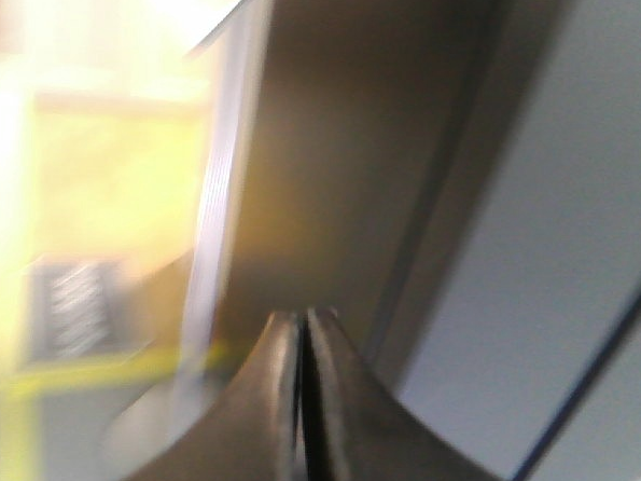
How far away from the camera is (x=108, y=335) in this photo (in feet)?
5.556

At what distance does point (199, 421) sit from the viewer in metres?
0.073

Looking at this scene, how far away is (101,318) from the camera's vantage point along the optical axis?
1748 mm

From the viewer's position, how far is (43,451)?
1309 millimetres

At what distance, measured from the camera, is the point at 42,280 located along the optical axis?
1814 millimetres

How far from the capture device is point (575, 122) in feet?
1.621

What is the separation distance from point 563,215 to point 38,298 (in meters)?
1.701

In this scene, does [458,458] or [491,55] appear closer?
[458,458]

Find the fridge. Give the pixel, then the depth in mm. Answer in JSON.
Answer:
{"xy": [548, 246], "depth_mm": 576}

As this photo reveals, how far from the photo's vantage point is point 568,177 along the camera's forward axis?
525mm

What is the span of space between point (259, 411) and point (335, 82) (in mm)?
686

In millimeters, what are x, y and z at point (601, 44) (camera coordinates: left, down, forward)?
(-244, -170, 464)

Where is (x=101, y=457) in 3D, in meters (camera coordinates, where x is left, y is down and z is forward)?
(0.543, 0.538, 1.328)

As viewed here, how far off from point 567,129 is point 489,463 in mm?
565

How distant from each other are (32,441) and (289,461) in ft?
5.002

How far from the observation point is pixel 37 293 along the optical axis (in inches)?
69.60

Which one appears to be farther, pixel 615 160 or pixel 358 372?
pixel 615 160

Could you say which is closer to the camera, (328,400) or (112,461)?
(328,400)
